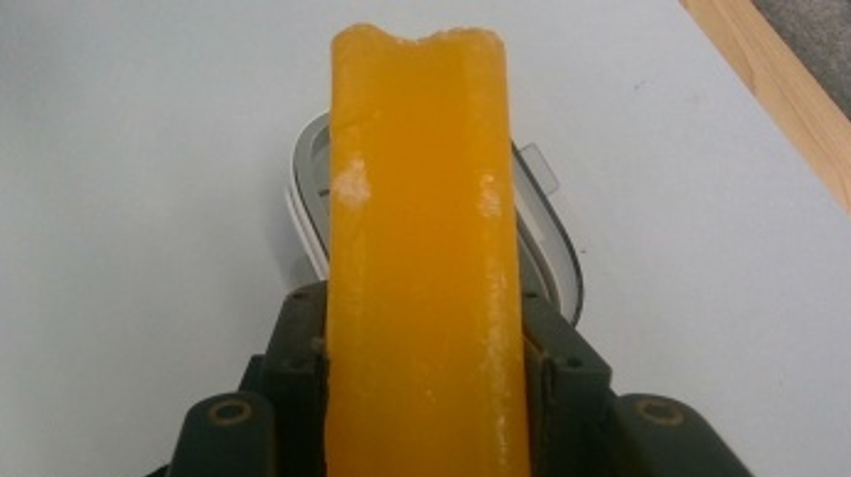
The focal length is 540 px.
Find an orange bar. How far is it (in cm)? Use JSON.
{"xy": [419, 306], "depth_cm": 8.2}
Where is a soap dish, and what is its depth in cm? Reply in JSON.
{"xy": [549, 232], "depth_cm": 18.5}
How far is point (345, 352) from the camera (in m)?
0.082
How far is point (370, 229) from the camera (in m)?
0.085
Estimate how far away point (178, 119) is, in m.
0.266
